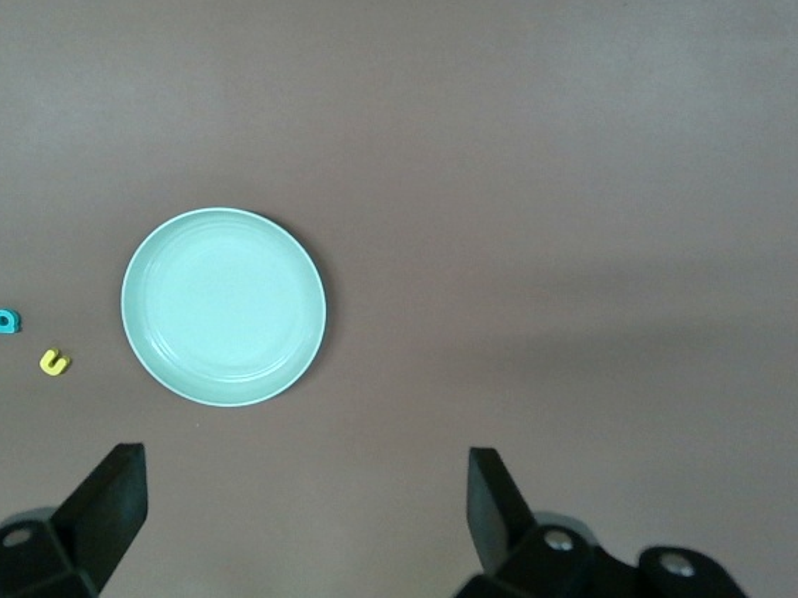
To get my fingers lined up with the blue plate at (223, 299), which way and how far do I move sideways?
11.0 cm left.
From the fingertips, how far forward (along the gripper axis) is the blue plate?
Roughly 38.5 cm.
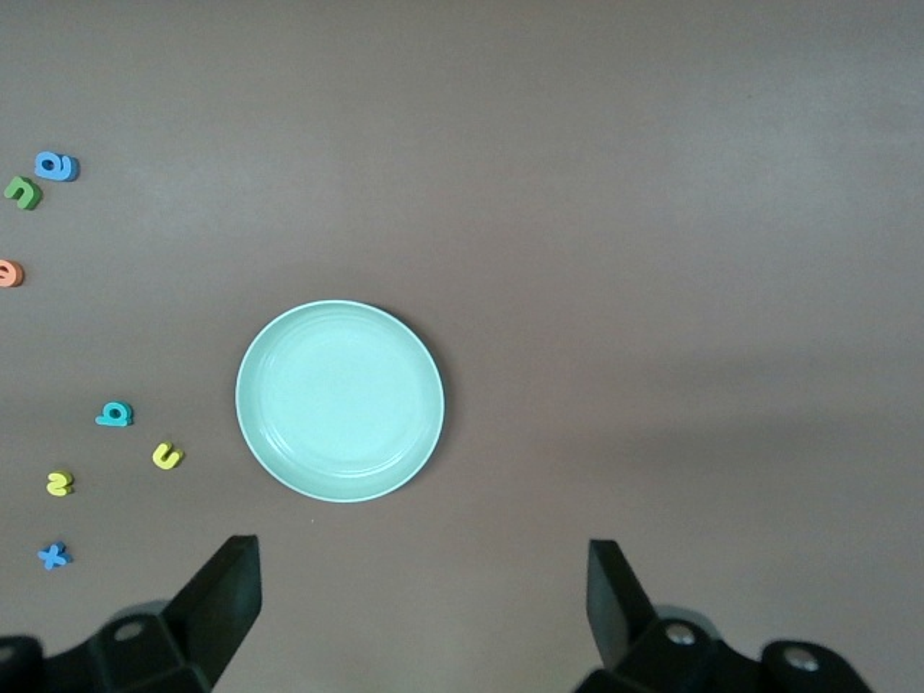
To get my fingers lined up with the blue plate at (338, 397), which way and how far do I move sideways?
11.1 cm left.
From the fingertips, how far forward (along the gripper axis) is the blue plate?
Roughly 38.6 cm.
